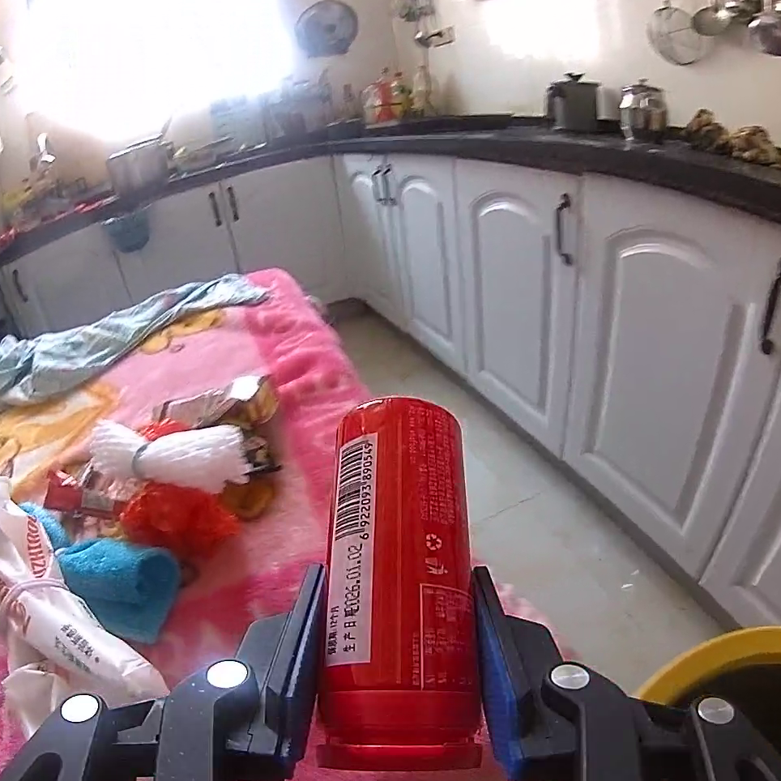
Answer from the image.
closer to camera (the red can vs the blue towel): The red can.
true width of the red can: 3.1 cm.
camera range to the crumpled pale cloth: 57.0 cm.
